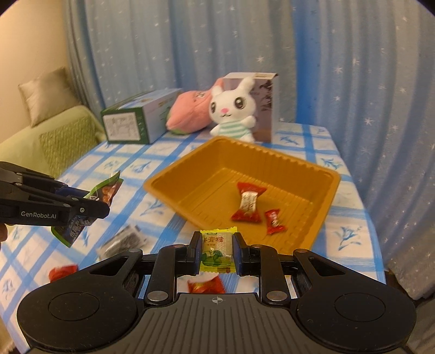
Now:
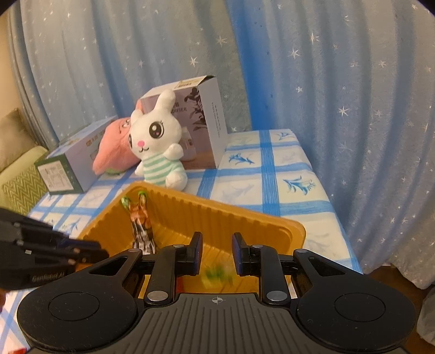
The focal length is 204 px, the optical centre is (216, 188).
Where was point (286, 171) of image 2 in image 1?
[322, 153]
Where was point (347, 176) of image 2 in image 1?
[364, 174]
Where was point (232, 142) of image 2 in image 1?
[281, 128]
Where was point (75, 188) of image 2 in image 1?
[142, 139]
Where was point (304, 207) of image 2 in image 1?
hidden
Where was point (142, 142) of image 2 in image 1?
[226, 109]
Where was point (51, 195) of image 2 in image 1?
[109, 143]
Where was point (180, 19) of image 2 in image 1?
[255, 23]
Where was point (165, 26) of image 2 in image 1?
[241, 25]
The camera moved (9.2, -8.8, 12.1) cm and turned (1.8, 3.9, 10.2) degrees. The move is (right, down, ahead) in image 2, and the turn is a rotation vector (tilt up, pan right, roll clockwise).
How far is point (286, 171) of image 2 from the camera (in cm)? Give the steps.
Match in image 1: (322, 153)
Lens distortion: too large to triangulate
Depth: about 37.9 cm
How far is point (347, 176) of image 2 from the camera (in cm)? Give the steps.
Match in image 1: (364, 174)
Lens distortion: too large to triangulate
Depth: about 53.2 cm
